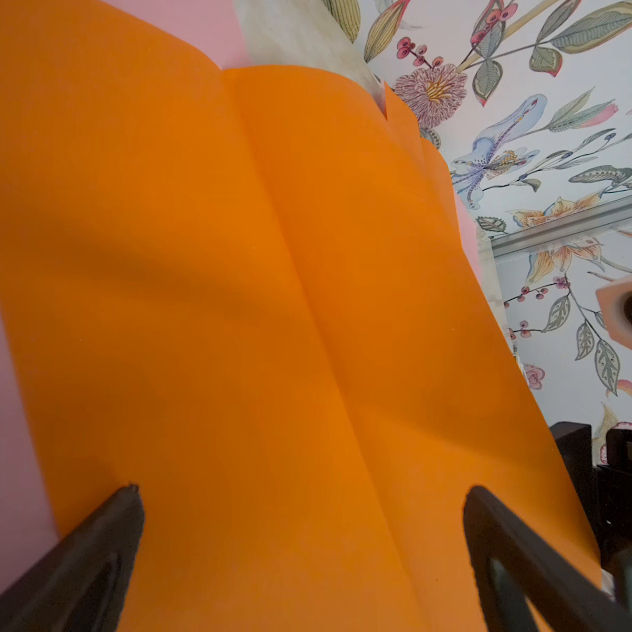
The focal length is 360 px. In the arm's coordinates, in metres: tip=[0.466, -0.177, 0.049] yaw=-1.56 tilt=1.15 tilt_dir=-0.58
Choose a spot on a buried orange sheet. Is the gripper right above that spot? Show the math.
Buried orange sheet: pixel (260, 352)
Going straight down, the gripper lands at: (242, 503)
Gap right in the picture ≈ 0.005 m
Gap up in the picture ≈ 0.046 m
Picture right, in the arm's axes = (cos(yaw), sin(yaw)) = (cos(-1.56), sin(-1.56)) = (0.011, -1.000)
Picture up, in the arm's axes = (-sin(yaw), cos(yaw)) = (1.000, 0.011)
Move = gap right × picture right + gap up × picture up = 0.005 × (0.011, -1.000) + 0.046 × (1.000, 0.011) = (0.046, -0.004) m
Goal = tip + move = (0.466, -0.177) + (0.046, -0.004) = (0.512, -0.181) m
Length of the move = √(0.046² + (-0.004)²) = 0.046 m
Lined up (within 0.02 m)? 0.046 ≥ 0.02, so no
